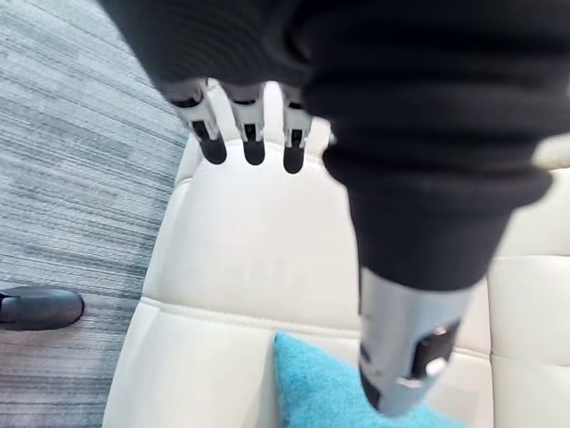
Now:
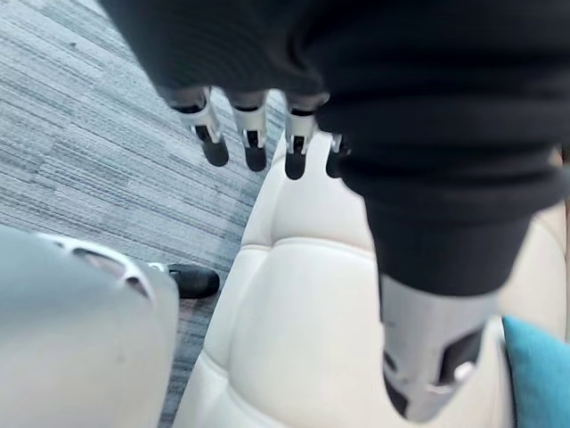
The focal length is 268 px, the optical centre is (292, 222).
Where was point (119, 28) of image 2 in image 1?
on the gripper
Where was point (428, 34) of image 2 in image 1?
on the gripper
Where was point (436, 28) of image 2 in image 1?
on the gripper
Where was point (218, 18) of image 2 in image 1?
on the gripper
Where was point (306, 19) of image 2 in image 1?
on the gripper
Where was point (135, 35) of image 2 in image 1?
on the gripper
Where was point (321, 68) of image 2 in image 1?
on the gripper
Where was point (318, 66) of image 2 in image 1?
on the gripper
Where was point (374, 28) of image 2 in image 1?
on the gripper
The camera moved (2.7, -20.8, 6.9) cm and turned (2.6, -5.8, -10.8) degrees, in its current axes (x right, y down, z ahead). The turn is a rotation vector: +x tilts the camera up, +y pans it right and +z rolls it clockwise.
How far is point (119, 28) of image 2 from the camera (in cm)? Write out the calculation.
In image 1: it moves with the camera, so can't triangulate
Depth by eye ~ 6.4 cm
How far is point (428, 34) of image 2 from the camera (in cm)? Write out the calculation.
In image 1: it moves with the camera, so can't triangulate
Depth by eye ~ 4.2 cm
